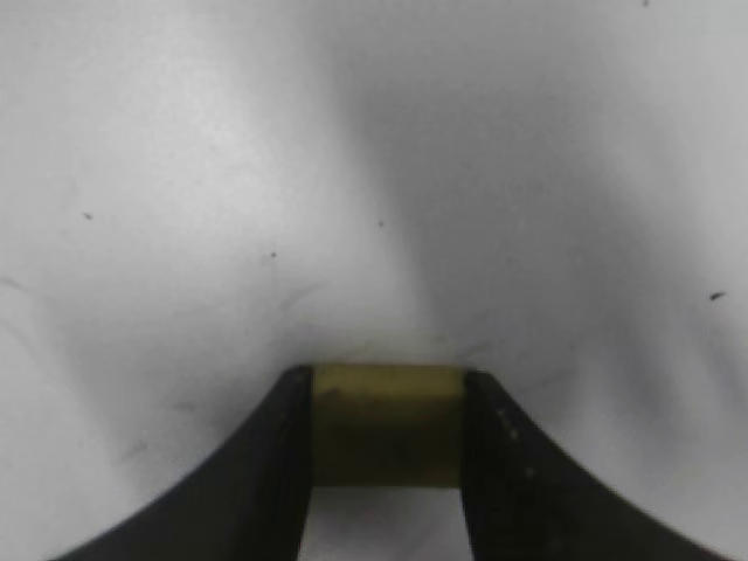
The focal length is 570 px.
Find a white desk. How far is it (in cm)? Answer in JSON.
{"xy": [234, 174], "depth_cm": 11.2}
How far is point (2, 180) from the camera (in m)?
0.111
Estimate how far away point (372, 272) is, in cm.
11.8
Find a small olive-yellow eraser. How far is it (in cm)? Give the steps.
Location: (386, 427)
Edge pixels: (387, 486), (388, 364)
Apparent span = sqrt((388 - 387)^2 + (486 - 364)^2) = 122 px
Real span: about 2.4 cm
Depth = focal length * real span / apparent span = 570 * 2.4 / 122 = 11.2 cm
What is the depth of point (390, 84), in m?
0.109
